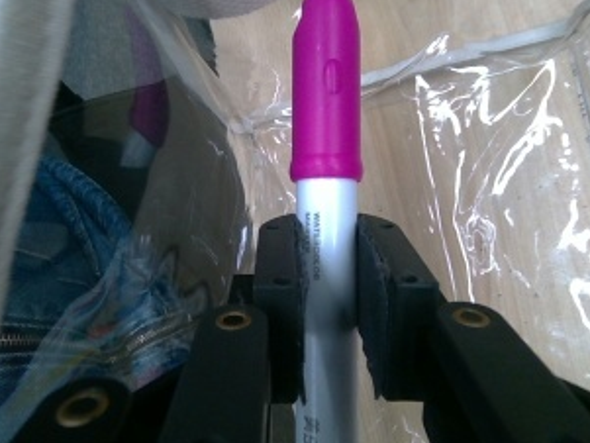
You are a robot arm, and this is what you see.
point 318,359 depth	10 centimeters
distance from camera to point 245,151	26 centimeters
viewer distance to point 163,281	29 centimeters
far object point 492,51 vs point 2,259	Point 492,51
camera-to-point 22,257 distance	25 centimeters
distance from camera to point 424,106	25 centimeters
